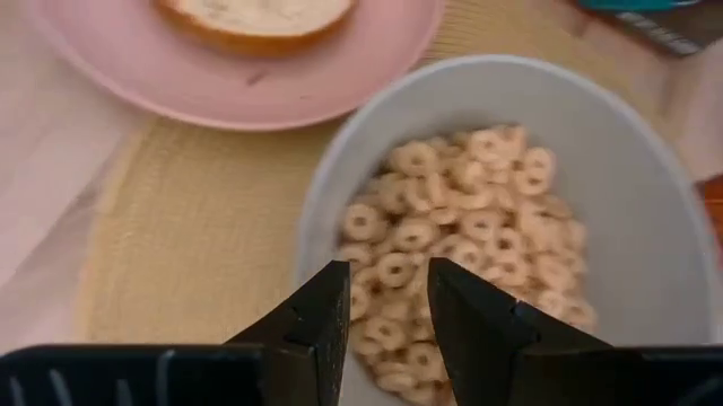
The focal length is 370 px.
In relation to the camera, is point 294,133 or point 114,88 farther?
point 294,133

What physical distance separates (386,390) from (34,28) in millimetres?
225

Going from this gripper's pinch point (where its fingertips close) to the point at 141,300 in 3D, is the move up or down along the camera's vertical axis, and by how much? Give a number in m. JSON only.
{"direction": "down", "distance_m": 0.022}

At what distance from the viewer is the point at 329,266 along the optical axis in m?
0.098

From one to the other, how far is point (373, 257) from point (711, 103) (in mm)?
271

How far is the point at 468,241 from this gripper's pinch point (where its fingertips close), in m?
0.055

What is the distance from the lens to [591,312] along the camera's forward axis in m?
0.169

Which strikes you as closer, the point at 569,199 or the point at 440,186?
the point at 440,186

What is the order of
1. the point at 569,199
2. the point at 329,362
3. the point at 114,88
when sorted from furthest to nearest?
the point at 569,199 > the point at 114,88 > the point at 329,362

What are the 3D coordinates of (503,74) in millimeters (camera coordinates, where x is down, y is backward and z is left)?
(-54, -150, -60)

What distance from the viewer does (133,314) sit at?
0.154m

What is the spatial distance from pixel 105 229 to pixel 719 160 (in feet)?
1.196

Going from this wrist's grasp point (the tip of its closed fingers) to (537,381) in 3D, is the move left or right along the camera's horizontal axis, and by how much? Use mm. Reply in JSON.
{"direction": "right", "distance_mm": 17}

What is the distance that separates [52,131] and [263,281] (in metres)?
0.114

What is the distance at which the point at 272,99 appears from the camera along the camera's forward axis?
174mm

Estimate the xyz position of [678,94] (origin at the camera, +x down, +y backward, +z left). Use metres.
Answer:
(-0.076, -0.246, -0.217)

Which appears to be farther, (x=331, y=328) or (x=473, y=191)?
(x=473, y=191)

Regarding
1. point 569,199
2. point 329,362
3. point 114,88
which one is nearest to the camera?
point 329,362

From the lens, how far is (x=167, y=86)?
164 millimetres

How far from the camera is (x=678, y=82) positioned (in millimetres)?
248

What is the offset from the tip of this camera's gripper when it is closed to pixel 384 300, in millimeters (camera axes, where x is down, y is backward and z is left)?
(22, -48, -1)

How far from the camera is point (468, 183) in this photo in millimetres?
153

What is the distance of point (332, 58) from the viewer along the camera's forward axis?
7.18 inches

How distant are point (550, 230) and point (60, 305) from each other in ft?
0.688

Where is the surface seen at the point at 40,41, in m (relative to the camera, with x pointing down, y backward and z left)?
(-0.075, -0.164, 0.144)

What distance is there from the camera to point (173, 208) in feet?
0.539

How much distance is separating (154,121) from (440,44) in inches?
6.19
